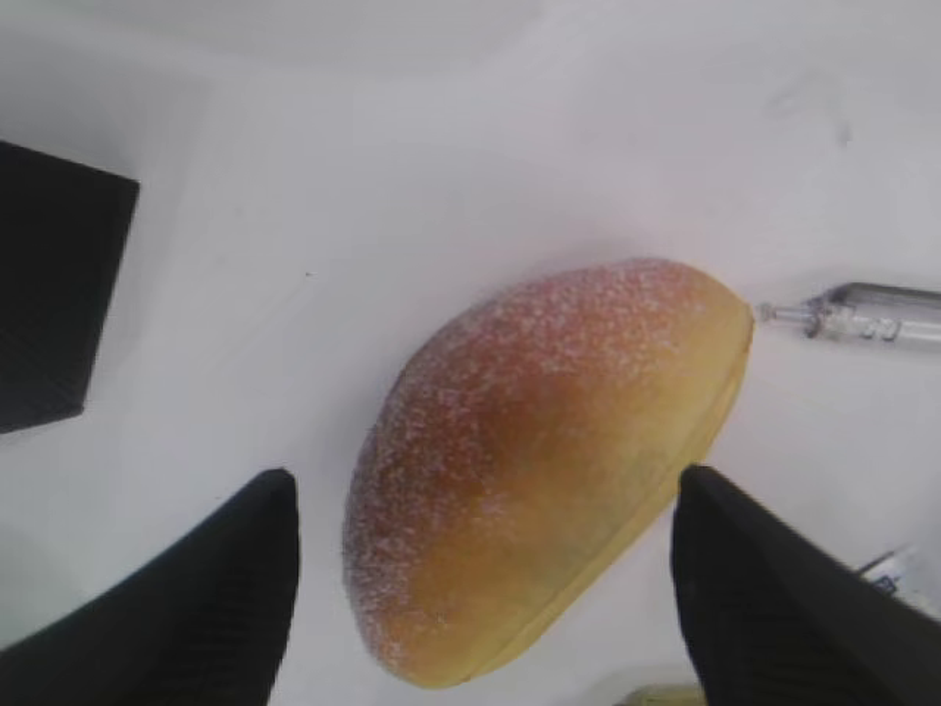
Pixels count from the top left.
[request] need to line the fingers up with the bread, which way, left or right?
[reply] right
[request] the depth at the bread (cm)?
[reply] 14.4
